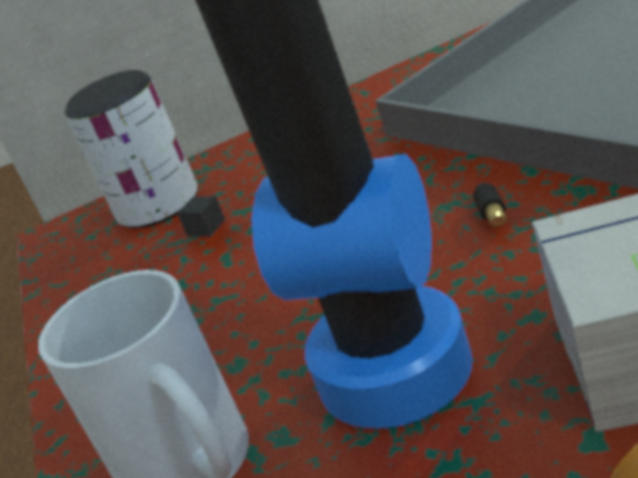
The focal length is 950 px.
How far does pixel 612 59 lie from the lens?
0.747 metres

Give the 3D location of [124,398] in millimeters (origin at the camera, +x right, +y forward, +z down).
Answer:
(-92, 442, 75)

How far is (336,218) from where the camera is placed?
435 millimetres

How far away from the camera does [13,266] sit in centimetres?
282.5

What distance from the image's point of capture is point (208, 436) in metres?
0.425

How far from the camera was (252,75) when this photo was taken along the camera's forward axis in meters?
0.398

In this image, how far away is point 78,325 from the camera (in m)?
0.492

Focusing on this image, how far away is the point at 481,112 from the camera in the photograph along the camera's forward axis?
2.433 ft

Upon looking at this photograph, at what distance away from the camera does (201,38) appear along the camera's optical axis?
1.121 m

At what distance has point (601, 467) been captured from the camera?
42.5 cm

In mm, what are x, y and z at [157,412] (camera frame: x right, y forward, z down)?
(-78, 450, 83)
